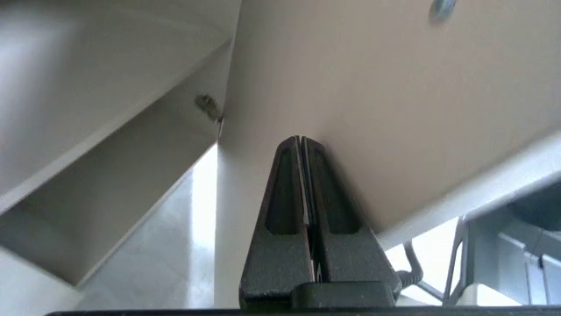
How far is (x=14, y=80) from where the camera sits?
298mm

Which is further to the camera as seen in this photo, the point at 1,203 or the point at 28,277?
the point at 28,277

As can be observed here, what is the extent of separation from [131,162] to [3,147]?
33.4cm

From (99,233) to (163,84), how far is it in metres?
0.318

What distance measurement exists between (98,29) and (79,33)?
0.080 feet

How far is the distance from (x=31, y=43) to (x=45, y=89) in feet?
0.250

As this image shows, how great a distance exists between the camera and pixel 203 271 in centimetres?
64.2

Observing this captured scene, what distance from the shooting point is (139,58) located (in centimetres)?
37.1

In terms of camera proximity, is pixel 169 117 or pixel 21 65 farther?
pixel 169 117

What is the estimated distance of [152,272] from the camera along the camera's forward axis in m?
0.608

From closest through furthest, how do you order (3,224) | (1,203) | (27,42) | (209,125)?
(1,203) < (27,42) < (3,224) < (209,125)

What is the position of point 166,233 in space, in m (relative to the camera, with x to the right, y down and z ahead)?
(-0.265, 0.167, 0.660)

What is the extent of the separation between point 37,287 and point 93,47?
313 mm

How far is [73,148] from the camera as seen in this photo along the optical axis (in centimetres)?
28.1

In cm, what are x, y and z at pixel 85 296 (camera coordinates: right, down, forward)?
(-38.2, 26.5, 55.2)

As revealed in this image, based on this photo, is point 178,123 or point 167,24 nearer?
point 167,24

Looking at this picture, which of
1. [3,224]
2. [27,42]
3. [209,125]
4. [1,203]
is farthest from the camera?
[209,125]

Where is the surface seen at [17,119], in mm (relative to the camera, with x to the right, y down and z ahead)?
(-259, -40, 277)

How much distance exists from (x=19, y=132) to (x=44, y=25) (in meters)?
0.167

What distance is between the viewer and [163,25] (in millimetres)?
418

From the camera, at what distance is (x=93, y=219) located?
1.675ft

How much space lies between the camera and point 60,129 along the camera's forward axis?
0.941ft

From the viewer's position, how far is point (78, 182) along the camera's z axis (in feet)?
1.749
